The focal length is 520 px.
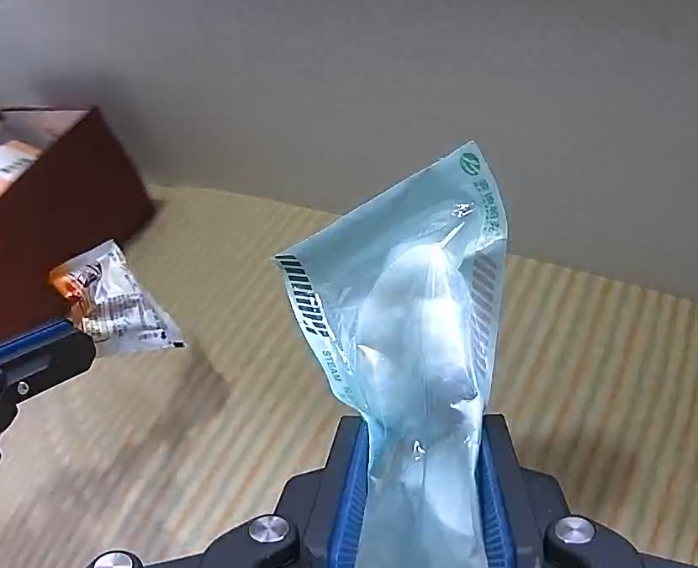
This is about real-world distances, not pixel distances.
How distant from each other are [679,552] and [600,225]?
149 millimetres

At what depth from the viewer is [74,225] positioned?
0.330 metres

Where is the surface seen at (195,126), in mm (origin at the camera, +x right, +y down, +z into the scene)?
(-103, -103, 323)

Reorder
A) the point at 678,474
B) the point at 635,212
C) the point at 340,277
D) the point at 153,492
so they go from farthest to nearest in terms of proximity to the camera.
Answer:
the point at 153,492 → the point at 635,212 → the point at 678,474 → the point at 340,277

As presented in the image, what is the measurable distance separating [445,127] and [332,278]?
116 mm

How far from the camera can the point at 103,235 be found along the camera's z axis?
355mm

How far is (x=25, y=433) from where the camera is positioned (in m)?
0.265

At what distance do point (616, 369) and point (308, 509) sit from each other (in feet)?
0.569

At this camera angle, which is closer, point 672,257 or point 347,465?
point 347,465

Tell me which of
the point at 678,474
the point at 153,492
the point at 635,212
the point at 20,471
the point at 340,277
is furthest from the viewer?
the point at 20,471

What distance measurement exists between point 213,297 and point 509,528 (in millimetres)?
245

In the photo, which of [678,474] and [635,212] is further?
[635,212]

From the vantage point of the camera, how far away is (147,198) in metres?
0.382

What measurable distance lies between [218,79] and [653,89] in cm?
22.7

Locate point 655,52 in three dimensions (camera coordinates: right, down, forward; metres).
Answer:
(0.105, -0.083, 0.146)

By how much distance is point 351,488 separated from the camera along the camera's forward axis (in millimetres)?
95

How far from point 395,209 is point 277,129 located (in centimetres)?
16.6

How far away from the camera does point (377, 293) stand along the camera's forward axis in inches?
5.15

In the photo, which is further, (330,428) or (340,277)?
(330,428)

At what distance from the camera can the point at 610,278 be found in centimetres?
23.9

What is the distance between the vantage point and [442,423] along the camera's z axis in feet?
0.363

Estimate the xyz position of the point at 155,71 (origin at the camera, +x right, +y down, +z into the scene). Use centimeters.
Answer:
(-12.8, -13.6, 30.1)

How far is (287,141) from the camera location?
0.290m
